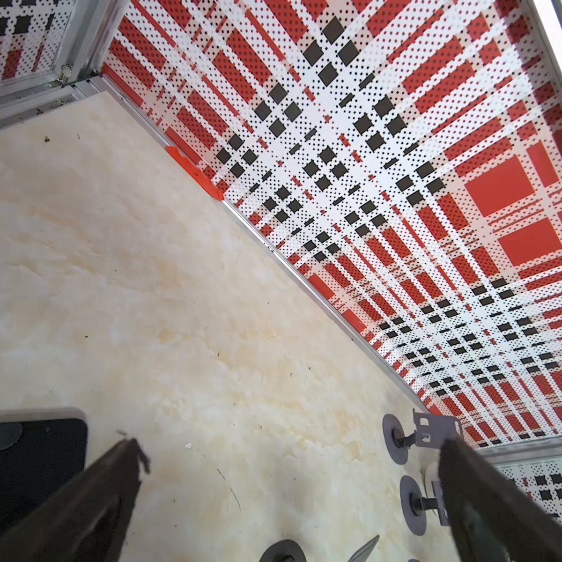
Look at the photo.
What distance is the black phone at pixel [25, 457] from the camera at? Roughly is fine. The photo places the black phone at pixel [25, 457] at a depth of 23 cm.
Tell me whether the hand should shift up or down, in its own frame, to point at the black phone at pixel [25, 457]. For pointing at the black phone at pixel [25, 457], the required vertical shift in the tool frame is down.
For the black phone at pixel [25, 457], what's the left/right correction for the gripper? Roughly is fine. The side-to-side move that centers the gripper on the black phone at pixel [25, 457] is 19 cm to the left.
